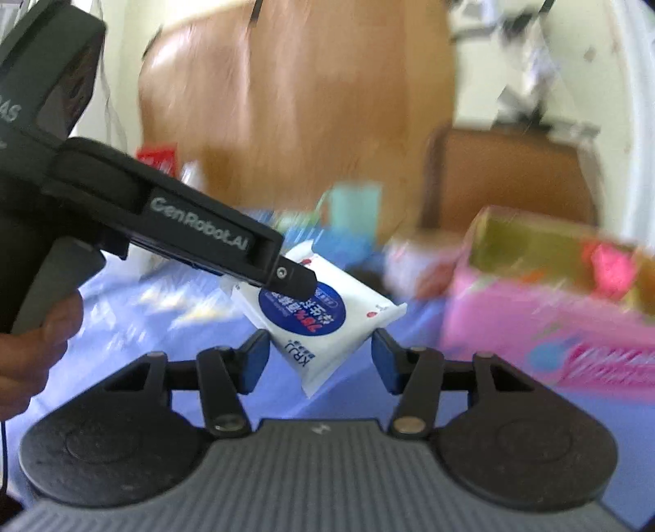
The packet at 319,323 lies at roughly 5.1 inches from the camera.
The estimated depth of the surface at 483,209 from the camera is 18.7 inches.
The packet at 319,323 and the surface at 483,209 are 18.4 inches apart.
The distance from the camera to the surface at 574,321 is 5.7 inches.
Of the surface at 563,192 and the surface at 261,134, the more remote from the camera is the surface at 261,134.
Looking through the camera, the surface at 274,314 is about 5.2 inches away.
